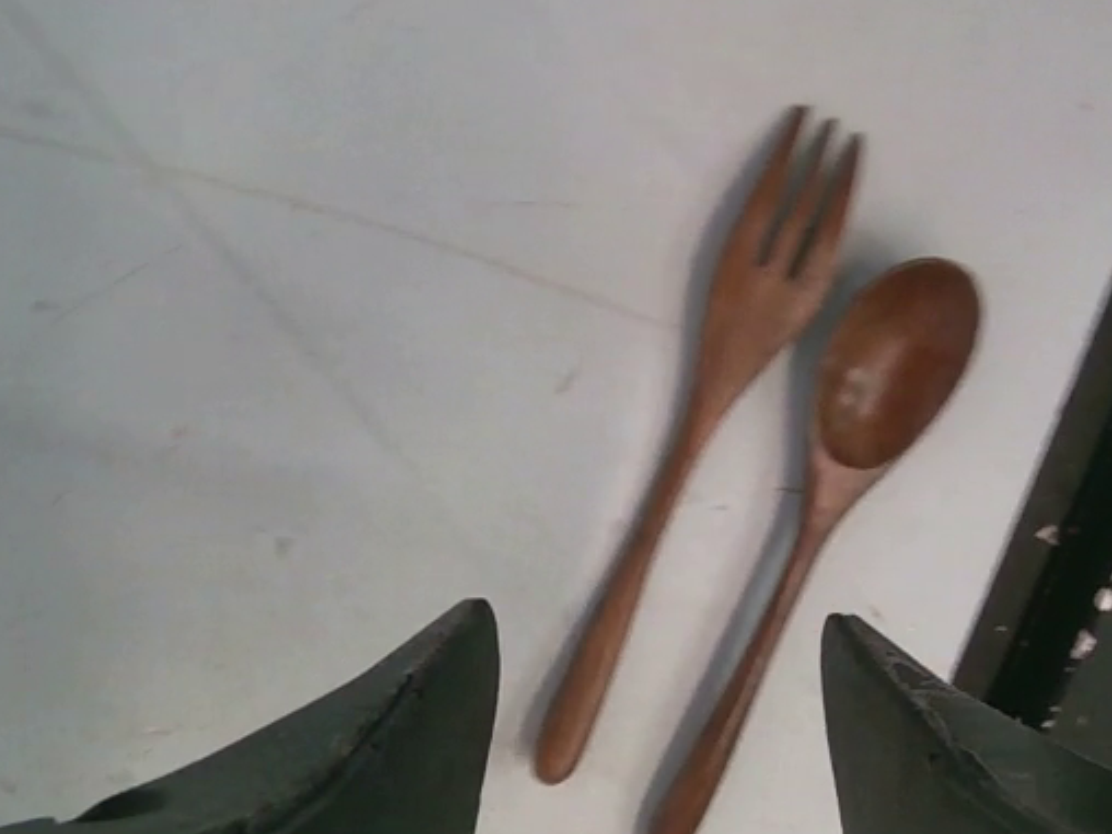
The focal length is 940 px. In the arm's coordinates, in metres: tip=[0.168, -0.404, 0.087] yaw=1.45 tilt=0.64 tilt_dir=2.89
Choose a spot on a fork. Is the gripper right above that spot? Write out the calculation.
Fork: pixel (692, 430)
Where the gripper would land: (624, 516)
Offset right in the image: about 0.016 m
Offset up in the image: about 0.021 m
Image right, in the arm's axes = (cos(yaw), sin(yaw)) = (cos(1.45), sin(1.45)) = (0.121, 0.993)
Image up, in the arm's axes = (-sin(yaw), cos(yaw)) = (-0.993, 0.121)
Move = offset right * image right + offset up * image up = 0.016 * (0.121, 0.993) + 0.021 * (-0.993, 0.121) = (-0.019, 0.018) m
New position = tip + move = (0.168, -0.404) + (-0.019, 0.018) = (0.149, -0.386) m
Distance to move = sqrt((-0.019)^2 + 0.018^2) = 0.026 m
Lined up (within 0.02 m)? 0.026 >= 0.02, so no
